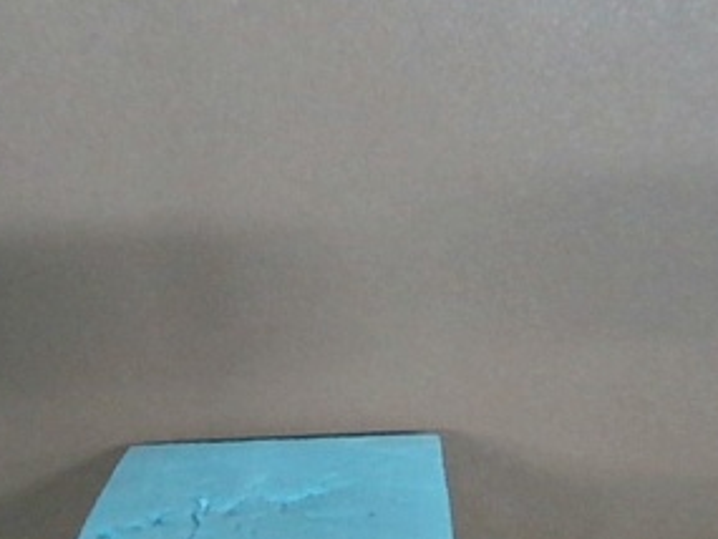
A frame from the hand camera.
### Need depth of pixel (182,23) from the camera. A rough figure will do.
17 centimetres

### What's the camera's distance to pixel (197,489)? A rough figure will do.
16 centimetres

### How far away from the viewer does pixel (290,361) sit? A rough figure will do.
18 centimetres

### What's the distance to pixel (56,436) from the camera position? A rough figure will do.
19 centimetres

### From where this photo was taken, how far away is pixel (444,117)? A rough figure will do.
18 centimetres

